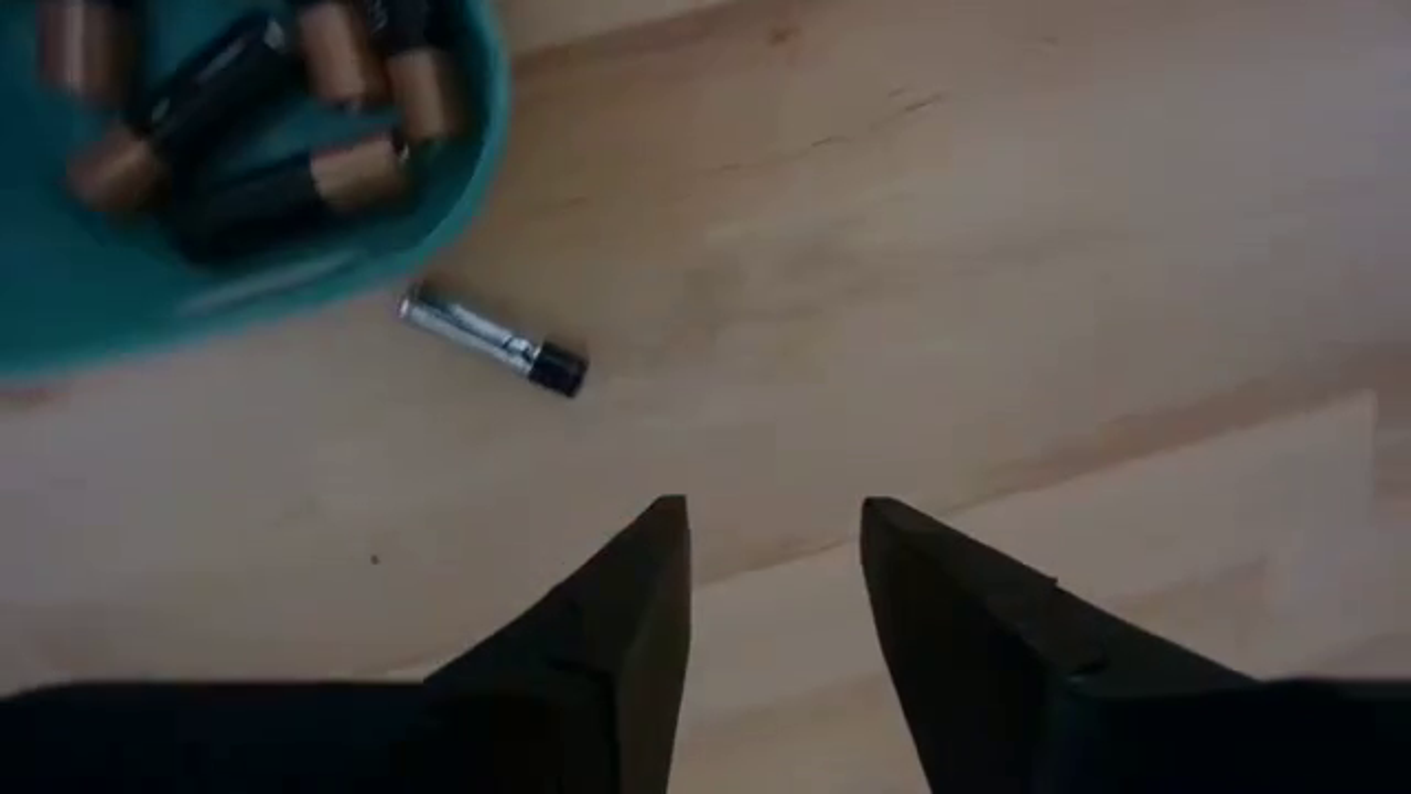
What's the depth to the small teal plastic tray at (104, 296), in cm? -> around 12.6 centimeters
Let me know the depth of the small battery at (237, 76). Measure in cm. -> around 13.6 centimeters
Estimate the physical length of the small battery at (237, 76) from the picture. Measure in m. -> around 0.051 meters
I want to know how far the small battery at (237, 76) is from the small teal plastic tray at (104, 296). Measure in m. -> around 0.048 meters
